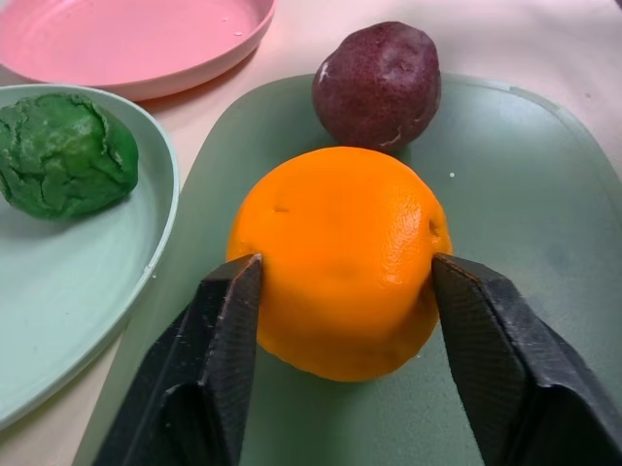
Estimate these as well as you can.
From the camera's point of view, is the dimpled orange toy fruit located at column 340, row 256 more than 70 mm away? Format: JSON
Answer: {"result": true}
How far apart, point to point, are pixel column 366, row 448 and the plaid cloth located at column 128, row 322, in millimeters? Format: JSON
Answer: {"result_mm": null}
Camera distance of pixel column 526, row 114, in millimeters? Format: JSON
Answer: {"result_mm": 215}
